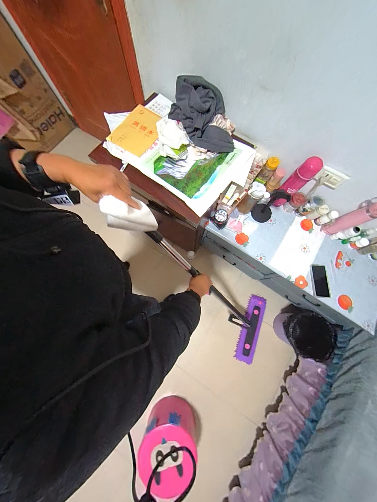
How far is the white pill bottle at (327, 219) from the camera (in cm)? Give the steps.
Edges: (315, 224), (338, 212)
Real size across the view ≈ 14.0 cm
Size in pixels = √((338 − 315)² + (224 − 212)²) = 26 px
Focal length ≈ 160 px
Distance = focal length × real size / size in pixels = 160 × 14.0 / 26 = 86.2 cm
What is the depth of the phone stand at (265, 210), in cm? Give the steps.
Edges: (254, 220), (285, 190)
Real size across the view ≈ 21.5 cm
Size in pixels = √((285 − 254)² + (220 − 190)²) = 43 px
Distance = focal length × real size / size in pixels = 160 × 21.5 / 43 = 80.0 cm
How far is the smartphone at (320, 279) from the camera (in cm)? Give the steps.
Edges: (316, 264), (322, 297)
Real size across the view ≈ 17.4 cm
Size in pixels = √((322 − 316)² + (297 − 264)²) = 34 px
Distance = focal length × real size / size in pixels = 160 × 17.4 / 34 = 81.9 cm
